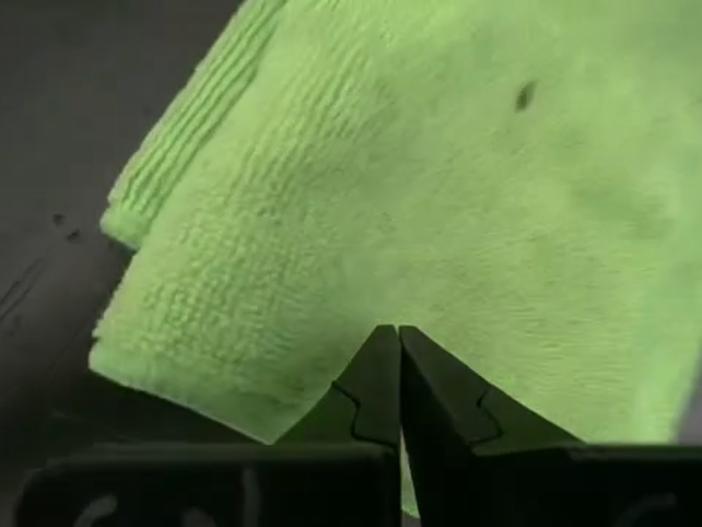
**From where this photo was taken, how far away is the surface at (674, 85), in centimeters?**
15.6 centimeters or so.

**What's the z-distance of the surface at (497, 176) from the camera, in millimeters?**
Somewhere near 136 millimeters.

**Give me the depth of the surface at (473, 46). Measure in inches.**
That's 5.2 inches.

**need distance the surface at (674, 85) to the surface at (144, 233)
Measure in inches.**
They're about 6.7 inches apart.

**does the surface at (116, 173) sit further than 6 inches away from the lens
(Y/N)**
N

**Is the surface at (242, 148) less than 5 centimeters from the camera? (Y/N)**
N

